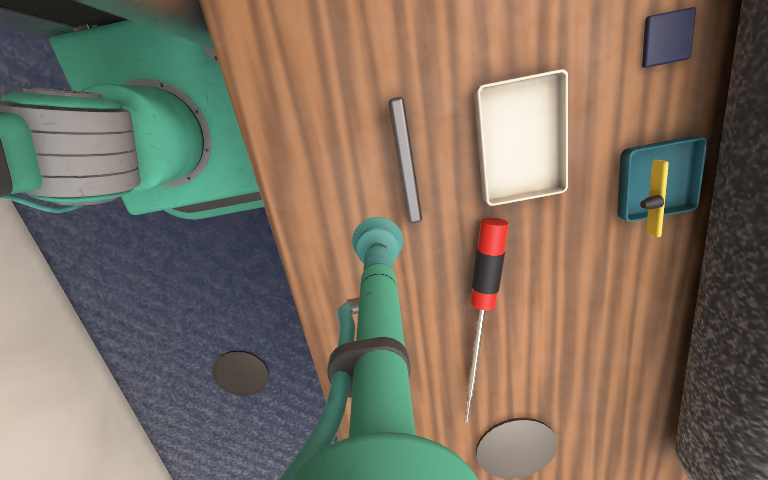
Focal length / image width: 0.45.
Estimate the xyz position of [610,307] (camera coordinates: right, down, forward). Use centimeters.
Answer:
(33.3, 9.9, 52.4)

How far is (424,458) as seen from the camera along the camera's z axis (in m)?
0.067

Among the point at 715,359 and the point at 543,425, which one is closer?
the point at 715,359

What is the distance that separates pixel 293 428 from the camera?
5.071ft

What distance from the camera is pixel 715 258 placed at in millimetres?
446

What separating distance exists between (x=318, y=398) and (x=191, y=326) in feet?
1.911

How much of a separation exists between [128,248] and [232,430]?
0.882 meters

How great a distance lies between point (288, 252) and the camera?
479 millimetres

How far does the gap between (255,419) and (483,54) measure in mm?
1626

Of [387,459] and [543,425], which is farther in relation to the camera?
[543,425]

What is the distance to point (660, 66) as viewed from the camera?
0.410m

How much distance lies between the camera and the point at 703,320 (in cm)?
48.3

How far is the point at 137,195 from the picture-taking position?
2.075 feet

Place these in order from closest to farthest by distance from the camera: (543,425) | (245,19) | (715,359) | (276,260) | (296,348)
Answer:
(245,19), (715,359), (543,425), (276,260), (296,348)

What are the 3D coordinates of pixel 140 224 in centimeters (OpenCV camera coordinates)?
(-82.1, -5.2, 120.1)

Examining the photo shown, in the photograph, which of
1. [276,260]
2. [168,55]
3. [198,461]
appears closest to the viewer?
[168,55]

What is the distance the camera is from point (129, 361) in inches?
55.00

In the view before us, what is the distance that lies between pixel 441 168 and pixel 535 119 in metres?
0.123

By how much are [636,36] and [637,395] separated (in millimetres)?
536

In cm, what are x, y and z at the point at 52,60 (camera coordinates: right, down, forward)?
(-95.0, -51.5, 102.2)

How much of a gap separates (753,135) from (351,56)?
17.12 inches

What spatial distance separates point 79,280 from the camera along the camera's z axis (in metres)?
1.268

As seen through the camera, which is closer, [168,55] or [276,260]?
[168,55]
